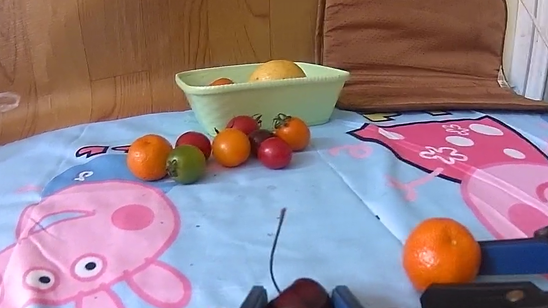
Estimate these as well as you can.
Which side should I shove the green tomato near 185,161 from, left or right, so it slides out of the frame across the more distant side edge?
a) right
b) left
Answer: b
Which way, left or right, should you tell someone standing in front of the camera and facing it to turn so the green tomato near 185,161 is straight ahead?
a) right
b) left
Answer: a
